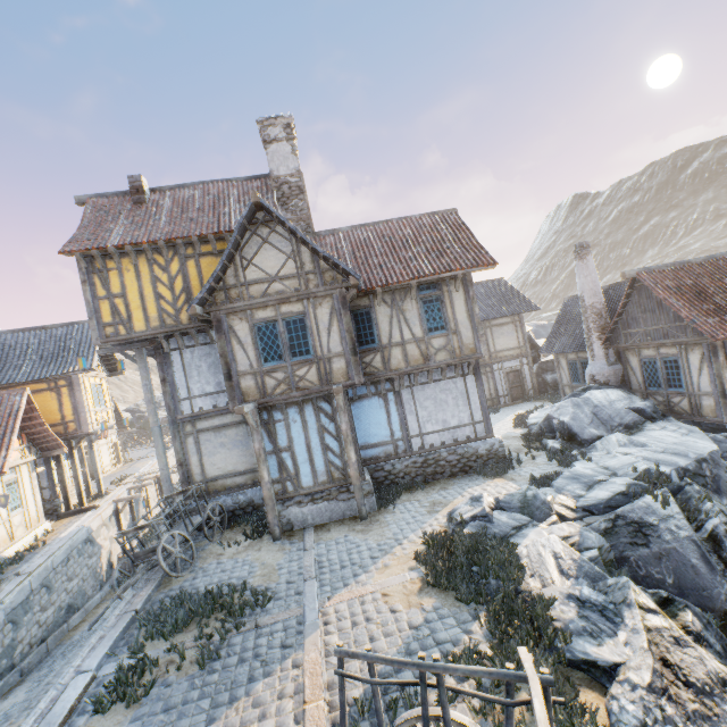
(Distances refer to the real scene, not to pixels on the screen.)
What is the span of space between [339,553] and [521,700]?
6591 millimetres

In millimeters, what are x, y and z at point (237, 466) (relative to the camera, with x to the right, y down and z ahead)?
(-4530, 3710, 13117)

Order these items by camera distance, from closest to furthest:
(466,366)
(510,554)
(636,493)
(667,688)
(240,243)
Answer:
(667,688)
(510,554)
(636,493)
(240,243)
(466,366)

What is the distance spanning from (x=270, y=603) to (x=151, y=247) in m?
11.4

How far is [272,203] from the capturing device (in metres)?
13.6

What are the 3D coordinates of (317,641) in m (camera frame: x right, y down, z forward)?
(-0.79, 4.77, 6.25)

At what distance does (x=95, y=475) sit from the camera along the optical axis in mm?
21141

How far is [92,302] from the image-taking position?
39.2ft

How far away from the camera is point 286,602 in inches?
299

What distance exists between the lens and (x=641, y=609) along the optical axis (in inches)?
201

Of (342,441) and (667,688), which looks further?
(342,441)

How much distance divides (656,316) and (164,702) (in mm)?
18310

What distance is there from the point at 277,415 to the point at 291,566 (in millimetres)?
4170

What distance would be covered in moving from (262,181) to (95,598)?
18.7 meters

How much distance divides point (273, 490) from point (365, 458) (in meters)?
3.50

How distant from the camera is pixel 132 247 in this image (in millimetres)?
12039

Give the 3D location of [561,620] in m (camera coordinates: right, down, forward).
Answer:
(3.02, 3.92, 5.54)

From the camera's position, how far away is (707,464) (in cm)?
1004

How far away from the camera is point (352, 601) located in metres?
7.21

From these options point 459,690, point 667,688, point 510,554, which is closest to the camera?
point 459,690

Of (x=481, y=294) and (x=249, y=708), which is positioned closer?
(x=249, y=708)

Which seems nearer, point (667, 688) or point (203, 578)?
point (667, 688)

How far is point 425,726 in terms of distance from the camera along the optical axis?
3.38 meters
